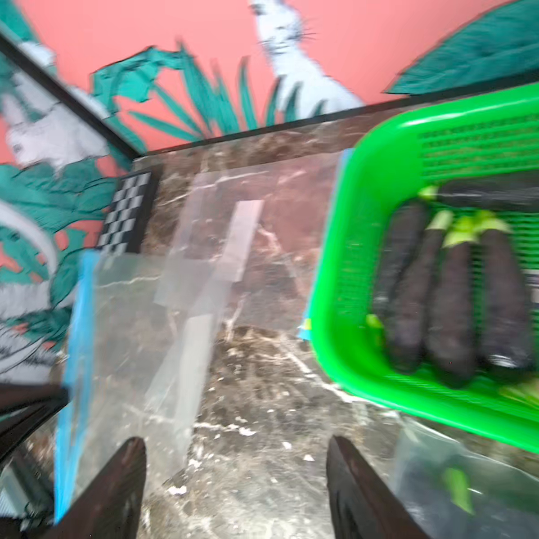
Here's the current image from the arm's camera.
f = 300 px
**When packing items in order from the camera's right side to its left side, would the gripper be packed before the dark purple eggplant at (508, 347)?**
no

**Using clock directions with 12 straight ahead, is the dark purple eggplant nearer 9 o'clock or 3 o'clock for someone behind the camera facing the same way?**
3 o'clock

